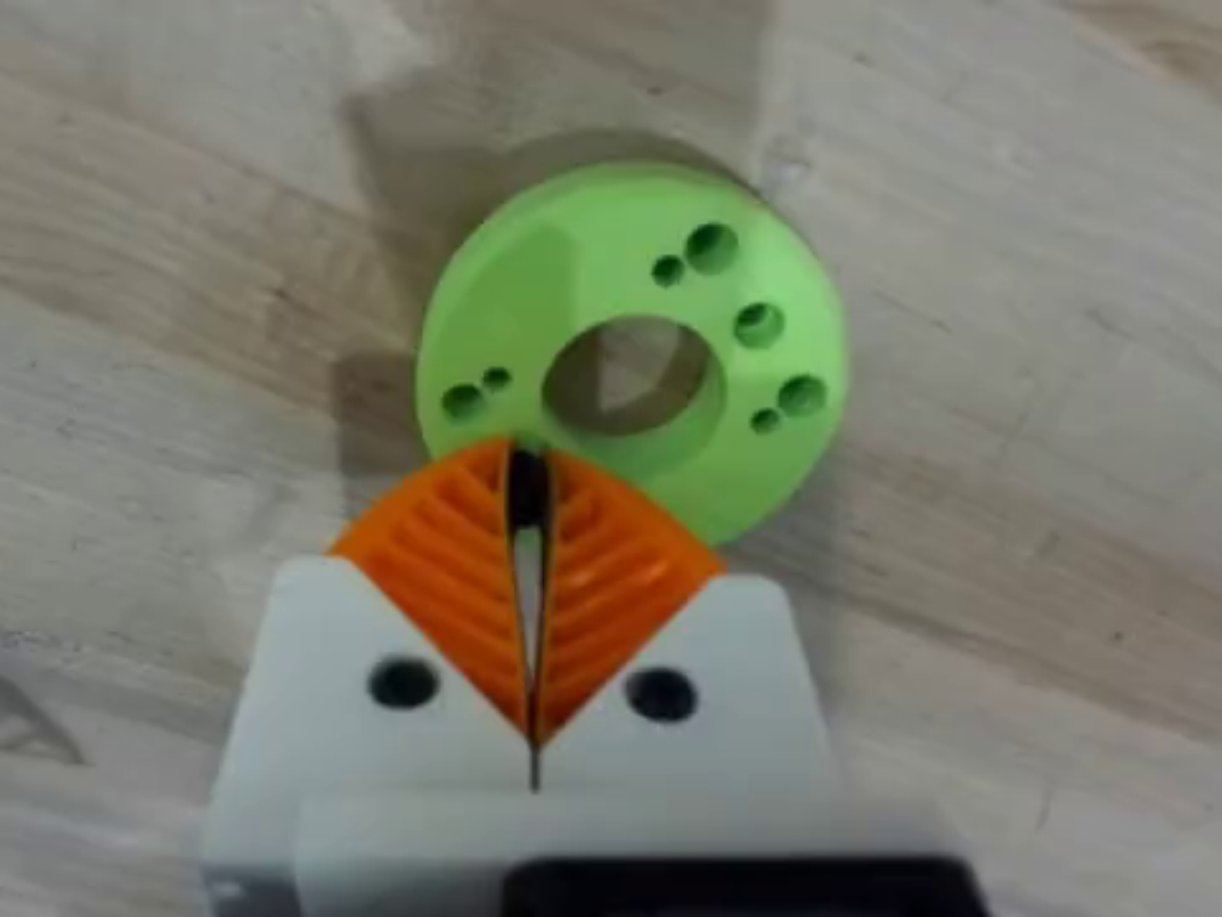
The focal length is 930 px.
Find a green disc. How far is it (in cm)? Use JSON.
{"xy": [711, 304], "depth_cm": 20.3}
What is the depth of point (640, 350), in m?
0.206
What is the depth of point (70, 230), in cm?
19.5
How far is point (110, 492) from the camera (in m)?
0.225
